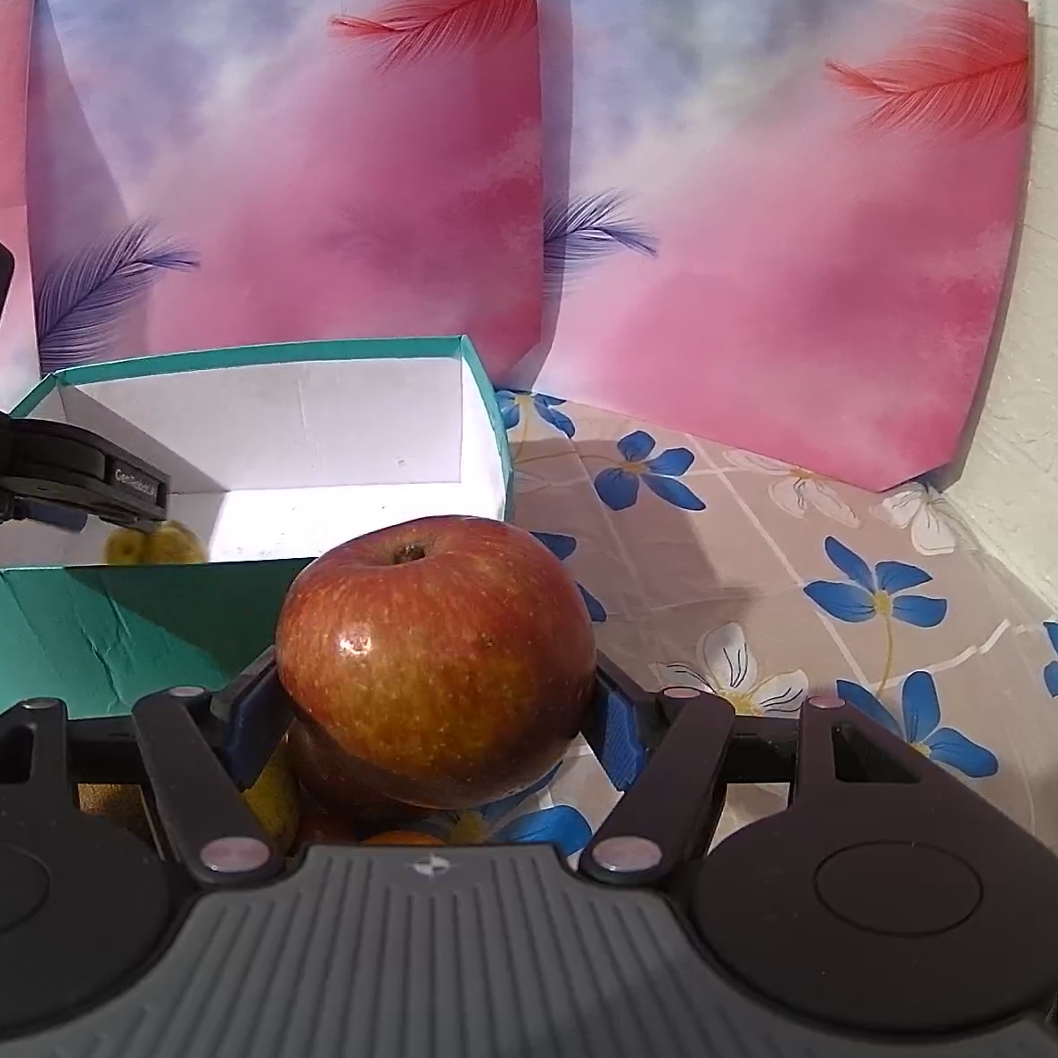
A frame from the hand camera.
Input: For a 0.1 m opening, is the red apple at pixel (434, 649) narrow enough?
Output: Yes
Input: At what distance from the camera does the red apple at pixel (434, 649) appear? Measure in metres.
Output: About 0.099 m
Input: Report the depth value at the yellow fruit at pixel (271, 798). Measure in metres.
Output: About 0.227 m
